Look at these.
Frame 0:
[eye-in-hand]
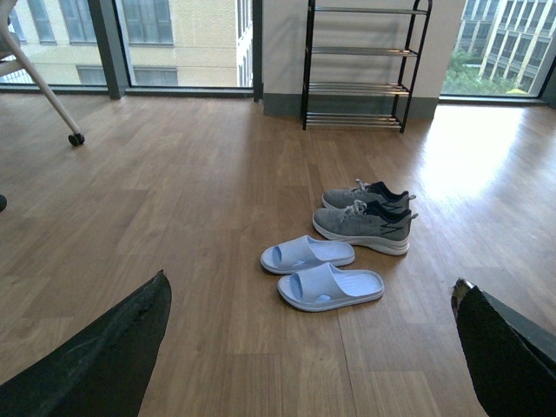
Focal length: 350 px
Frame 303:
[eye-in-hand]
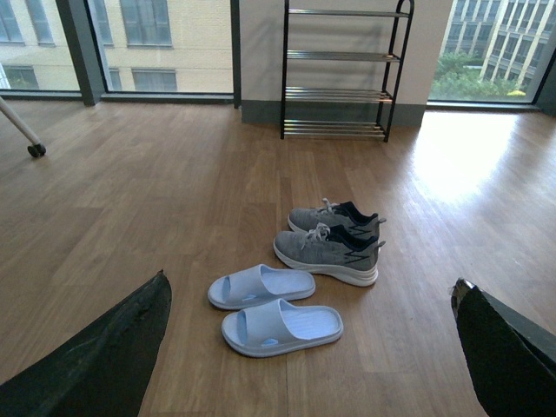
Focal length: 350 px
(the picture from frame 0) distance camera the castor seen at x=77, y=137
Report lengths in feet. The depth is 4.7 ft.
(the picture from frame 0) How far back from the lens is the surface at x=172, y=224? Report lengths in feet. Depth: 3.1 ft.
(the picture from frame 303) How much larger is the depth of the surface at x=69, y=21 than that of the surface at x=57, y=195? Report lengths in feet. Roughly 2.0 ft farther from the camera.
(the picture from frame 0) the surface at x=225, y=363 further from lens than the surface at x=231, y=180 no
